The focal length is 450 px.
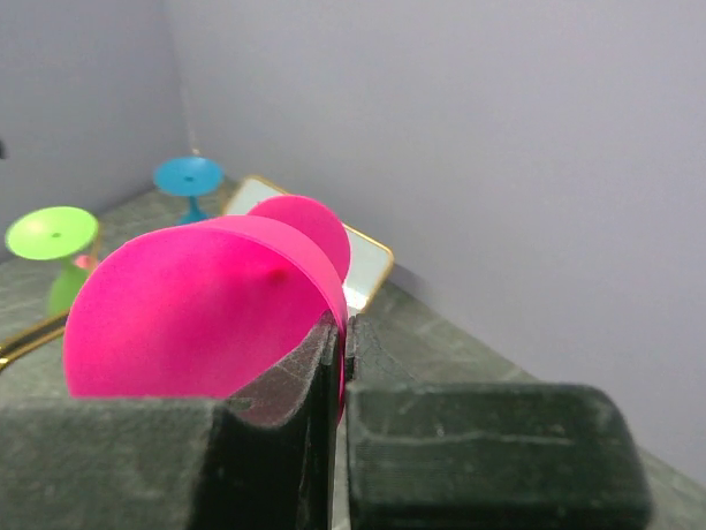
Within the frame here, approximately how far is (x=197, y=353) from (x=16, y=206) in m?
0.803

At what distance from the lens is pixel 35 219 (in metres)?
0.451

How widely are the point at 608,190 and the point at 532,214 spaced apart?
0.099m

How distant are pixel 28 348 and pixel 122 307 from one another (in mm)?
291

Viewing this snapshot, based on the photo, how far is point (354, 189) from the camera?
0.764 meters

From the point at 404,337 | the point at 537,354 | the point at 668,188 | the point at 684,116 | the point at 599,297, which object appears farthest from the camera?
the point at 404,337

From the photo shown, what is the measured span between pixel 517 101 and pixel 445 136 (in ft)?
0.363

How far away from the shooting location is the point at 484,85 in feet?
1.720

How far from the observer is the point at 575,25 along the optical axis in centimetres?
43.4

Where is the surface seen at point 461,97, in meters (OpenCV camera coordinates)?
(0.133, -0.206, 0.551)

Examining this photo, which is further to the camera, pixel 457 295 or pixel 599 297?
pixel 457 295

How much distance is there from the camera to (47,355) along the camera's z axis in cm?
66.8

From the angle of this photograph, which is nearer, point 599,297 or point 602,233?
point 602,233

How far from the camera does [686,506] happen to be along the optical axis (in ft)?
1.987

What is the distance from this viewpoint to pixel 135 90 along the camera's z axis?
0.839 m

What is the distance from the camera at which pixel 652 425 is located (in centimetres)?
63.1

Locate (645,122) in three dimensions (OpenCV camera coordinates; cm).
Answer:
(28.8, -14.0, 43.4)

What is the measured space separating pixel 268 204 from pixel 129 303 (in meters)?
0.136

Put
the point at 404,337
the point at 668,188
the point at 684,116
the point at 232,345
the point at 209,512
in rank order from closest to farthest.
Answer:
the point at 209,512
the point at 232,345
the point at 684,116
the point at 668,188
the point at 404,337

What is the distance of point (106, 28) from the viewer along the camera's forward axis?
2.445ft

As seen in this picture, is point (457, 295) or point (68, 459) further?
point (457, 295)

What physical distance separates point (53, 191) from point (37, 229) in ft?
1.465

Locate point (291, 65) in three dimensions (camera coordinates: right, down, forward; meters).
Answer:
(-0.094, -0.309, 0.701)
